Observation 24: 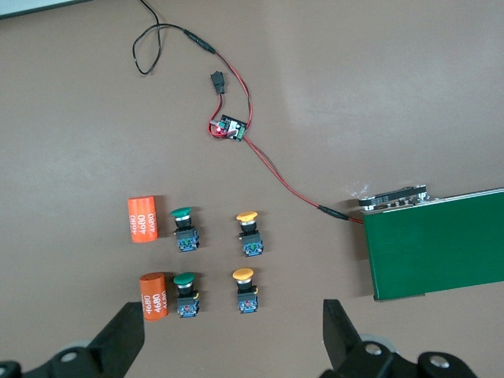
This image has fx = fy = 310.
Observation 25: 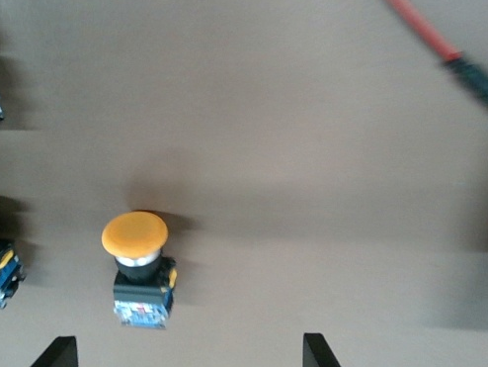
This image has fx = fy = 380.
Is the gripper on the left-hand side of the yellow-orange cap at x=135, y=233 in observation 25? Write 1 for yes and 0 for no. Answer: 0
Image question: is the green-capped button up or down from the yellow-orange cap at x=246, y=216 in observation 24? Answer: down
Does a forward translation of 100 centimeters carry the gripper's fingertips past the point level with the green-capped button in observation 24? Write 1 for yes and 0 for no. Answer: 1
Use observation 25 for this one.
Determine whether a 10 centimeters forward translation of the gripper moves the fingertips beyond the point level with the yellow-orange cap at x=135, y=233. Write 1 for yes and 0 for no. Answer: 1
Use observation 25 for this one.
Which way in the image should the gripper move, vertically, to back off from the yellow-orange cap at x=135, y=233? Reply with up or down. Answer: down
